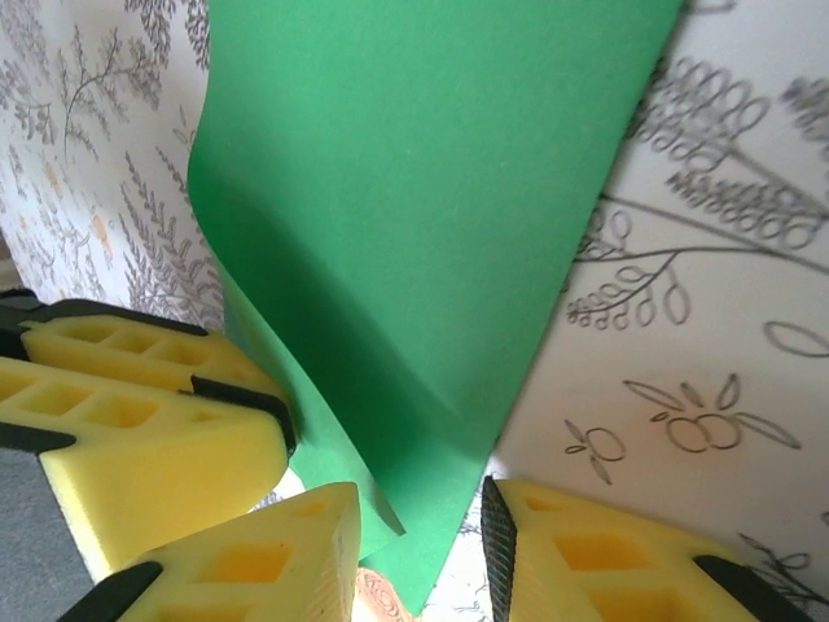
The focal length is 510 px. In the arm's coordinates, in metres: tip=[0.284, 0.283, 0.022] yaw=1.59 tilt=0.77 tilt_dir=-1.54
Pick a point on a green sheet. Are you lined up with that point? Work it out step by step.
Green sheet: at (402, 161)
Going straight down, the gripper lands at: (462, 472)
Offset right in the image ≈ -0.013 m
Offset up in the image ≈ 0.059 m
Image right, in the arm's axes = (cos(yaw), sin(yaw)) = (cos(1.59), sin(1.59)) = (-0.019, 1.000)
Image up, in the arm's axes = (-sin(yaw), cos(yaw)) = (-1.000, -0.019)
Move = offset right * image right + offset up * image up = -0.013 * (-0.019, 1.000) + 0.059 * (-1.000, -0.019) = (-0.059, -0.014) m
New position = tip + move = (0.284, 0.283) + (-0.059, -0.014) = (0.225, 0.269) m
Distance to move = sqrt((-0.059)^2 + (-0.014)^2) = 0.061 m
Lined up (within 0.02 m)? 0.061 >= 0.02, so no
